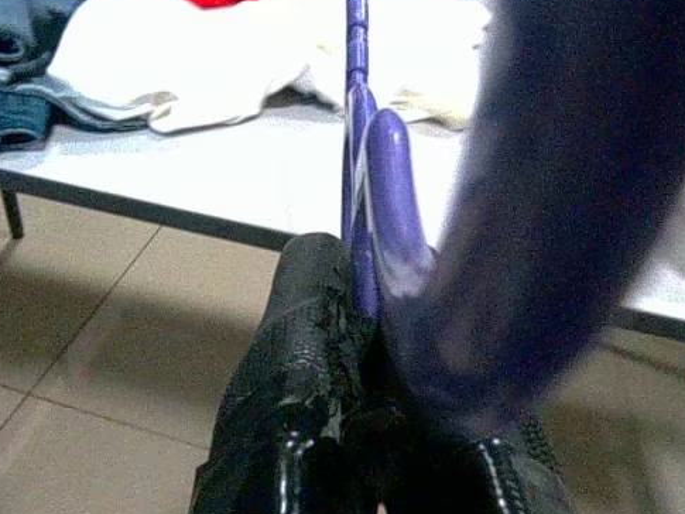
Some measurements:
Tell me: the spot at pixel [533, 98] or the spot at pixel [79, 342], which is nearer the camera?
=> the spot at pixel [533, 98]
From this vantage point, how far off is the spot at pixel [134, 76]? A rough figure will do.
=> 0.36m
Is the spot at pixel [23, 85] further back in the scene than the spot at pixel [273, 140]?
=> no
